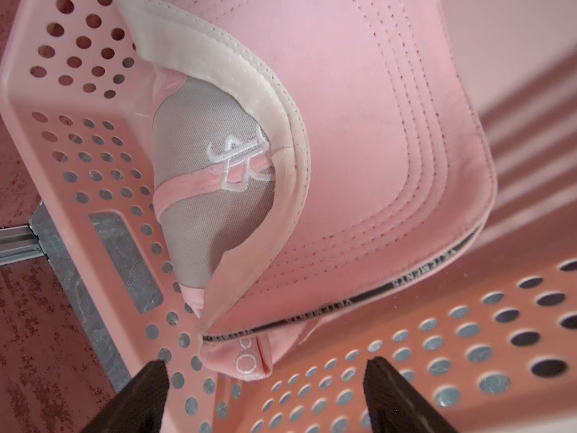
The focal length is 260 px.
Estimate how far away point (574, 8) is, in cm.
10.8
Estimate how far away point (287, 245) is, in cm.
12.7
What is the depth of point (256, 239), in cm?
14.0
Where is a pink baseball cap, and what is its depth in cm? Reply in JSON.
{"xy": [327, 180], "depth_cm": 13.5}
